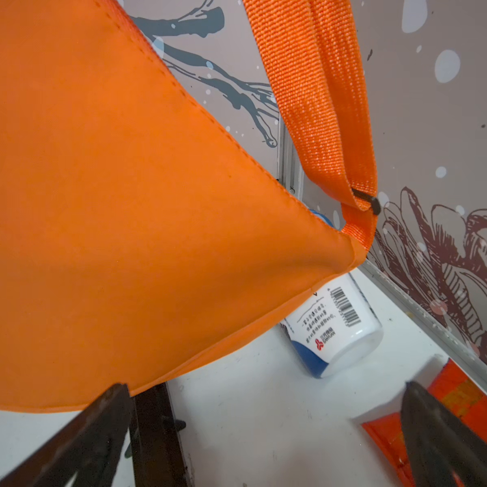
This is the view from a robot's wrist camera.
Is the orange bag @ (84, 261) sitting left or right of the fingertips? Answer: From what I can see, left.
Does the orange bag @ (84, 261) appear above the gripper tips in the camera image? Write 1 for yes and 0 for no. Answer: 1.
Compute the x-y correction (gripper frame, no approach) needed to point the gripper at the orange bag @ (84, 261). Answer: Shift 7.1 centimetres left and 3.4 centimetres up.
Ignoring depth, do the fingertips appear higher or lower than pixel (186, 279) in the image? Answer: The fingertips are lower in the image.
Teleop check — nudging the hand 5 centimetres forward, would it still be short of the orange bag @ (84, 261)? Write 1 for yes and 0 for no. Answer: 0
